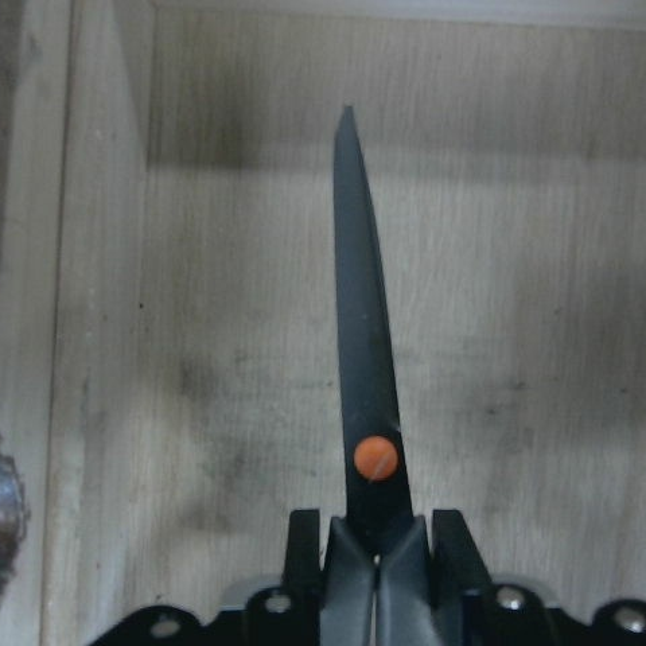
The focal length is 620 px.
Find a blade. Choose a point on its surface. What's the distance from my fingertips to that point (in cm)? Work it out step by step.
Where the fingertips would meet: pixel (374, 548), depth ≈ 16.0 cm
Blade: pixel (378, 505), depth ≈ 14.4 cm
Forward = object depth - fingertip depth = 14.4 - 16.0 = -1.6 cm
Right of the fingertips ≈ 0.0 cm
Down from the fingertips ≈ -1.6 cm
Total distance = √(forward² + right² + down²) = √((-1.6)² + 0.0² + (-1.6)²) = 2.3 cm
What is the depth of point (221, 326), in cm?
20.1
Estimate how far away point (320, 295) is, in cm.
20.0
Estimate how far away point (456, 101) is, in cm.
19.7
